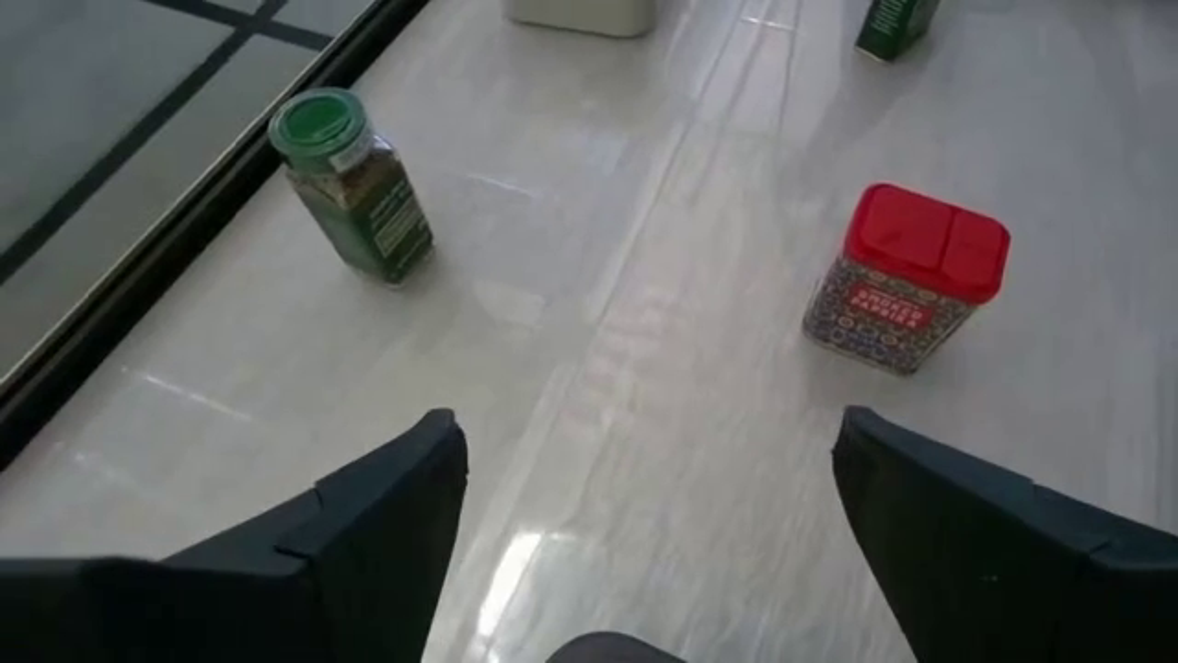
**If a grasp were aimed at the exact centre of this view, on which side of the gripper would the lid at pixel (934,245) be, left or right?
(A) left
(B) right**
(B)

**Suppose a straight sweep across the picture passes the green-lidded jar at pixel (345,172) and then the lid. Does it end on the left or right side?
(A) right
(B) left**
(A)

